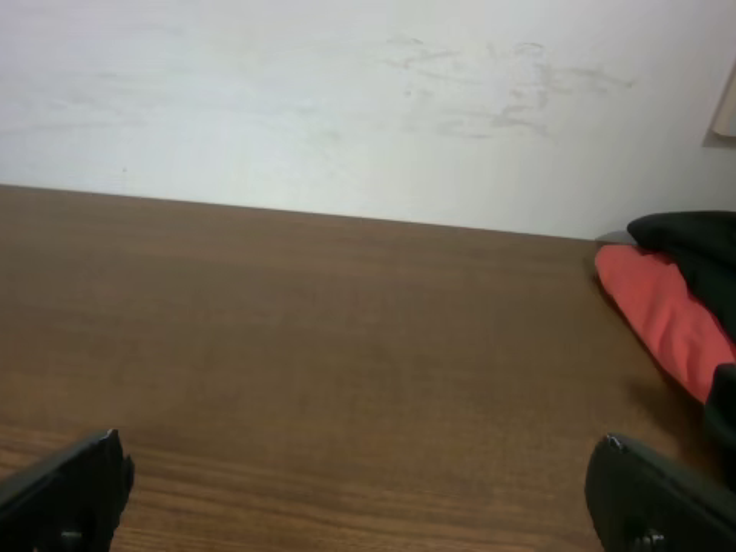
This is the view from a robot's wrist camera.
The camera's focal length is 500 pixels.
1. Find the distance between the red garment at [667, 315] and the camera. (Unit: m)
Its depth is about 0.439 metres.
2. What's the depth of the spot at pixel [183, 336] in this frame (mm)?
Approximately 399 millimetres.
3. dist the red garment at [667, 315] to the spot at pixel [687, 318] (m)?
The distance is about 0.015 metres.
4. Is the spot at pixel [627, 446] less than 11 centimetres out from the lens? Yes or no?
yes
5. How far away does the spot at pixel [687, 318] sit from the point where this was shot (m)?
The camera is 0.429 metres from the spot at pixel [687, 318].
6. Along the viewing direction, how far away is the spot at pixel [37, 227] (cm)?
Looks like 54.2 centimetres.
